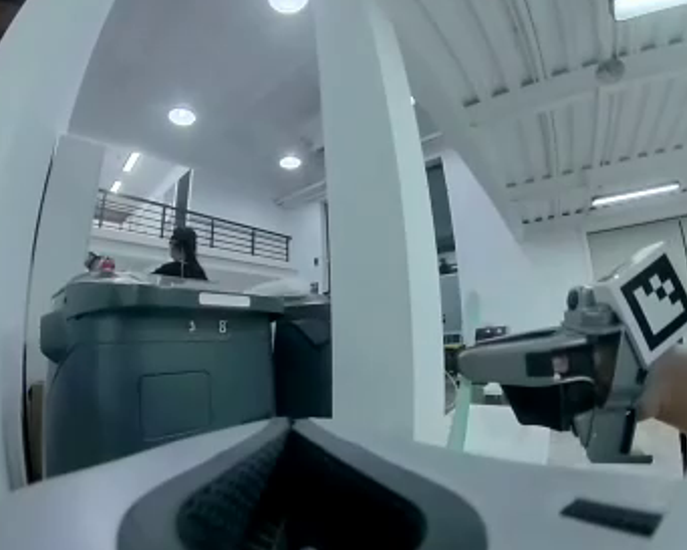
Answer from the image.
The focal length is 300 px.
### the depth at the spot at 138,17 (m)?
2.89 meters

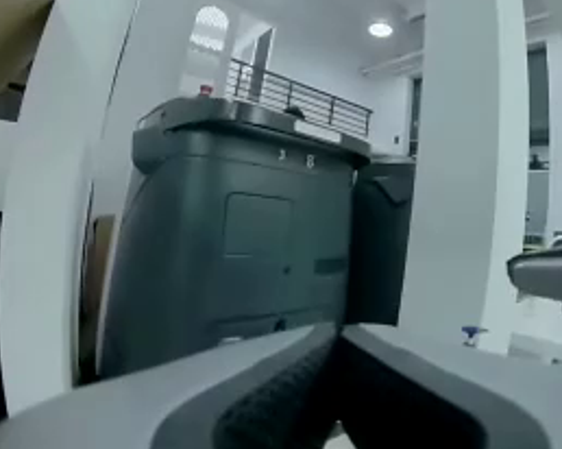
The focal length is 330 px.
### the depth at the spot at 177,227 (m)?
0.64 meters

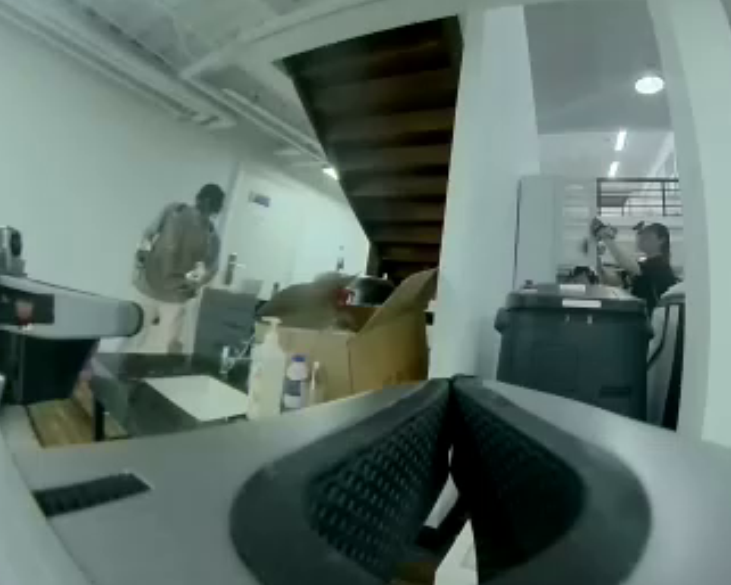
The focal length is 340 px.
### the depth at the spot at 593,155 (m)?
5.56 meters

